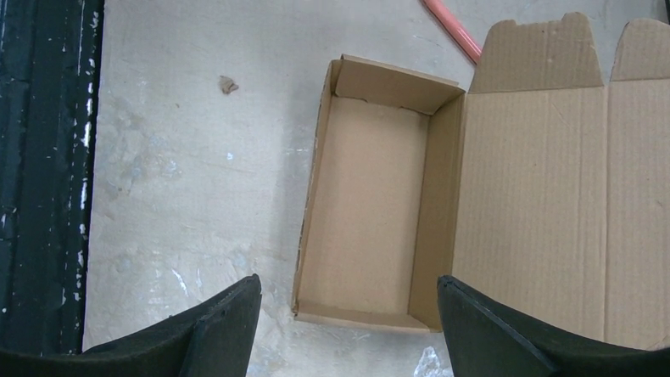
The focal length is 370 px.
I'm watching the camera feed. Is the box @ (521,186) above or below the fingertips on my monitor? The box @ (521,186) appears above the fingertips in the photo.
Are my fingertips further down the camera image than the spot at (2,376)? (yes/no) No.
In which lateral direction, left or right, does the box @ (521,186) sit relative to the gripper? Right, I think.
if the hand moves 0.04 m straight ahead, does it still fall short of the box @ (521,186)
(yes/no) yes
